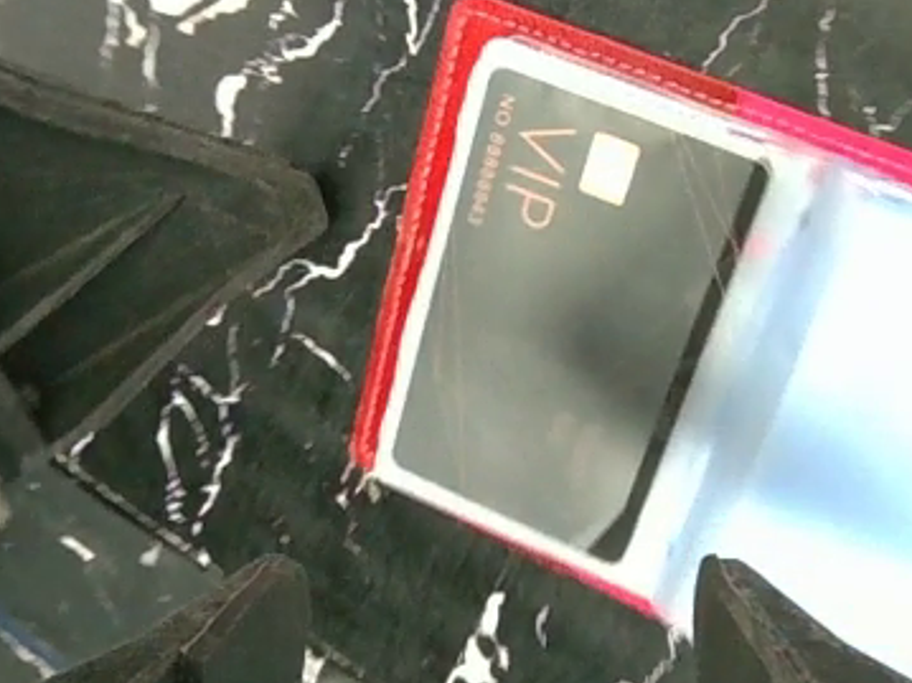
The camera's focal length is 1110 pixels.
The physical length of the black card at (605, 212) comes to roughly 8.3 centimetres.
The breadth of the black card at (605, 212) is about 5.4 centimetres.
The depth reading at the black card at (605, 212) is 19.9 centimetres.
